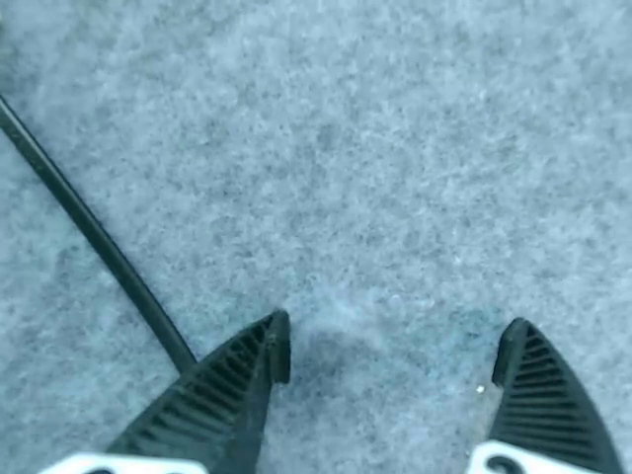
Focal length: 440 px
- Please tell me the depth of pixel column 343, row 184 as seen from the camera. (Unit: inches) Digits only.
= 4.7
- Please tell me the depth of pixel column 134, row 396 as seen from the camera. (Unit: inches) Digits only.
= 4.8
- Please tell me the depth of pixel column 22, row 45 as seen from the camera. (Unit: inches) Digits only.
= 4.7
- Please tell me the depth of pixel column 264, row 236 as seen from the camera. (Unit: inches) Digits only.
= 4.7
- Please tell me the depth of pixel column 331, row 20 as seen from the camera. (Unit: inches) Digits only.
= 4.7
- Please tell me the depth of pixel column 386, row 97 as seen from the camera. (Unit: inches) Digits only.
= 4.7
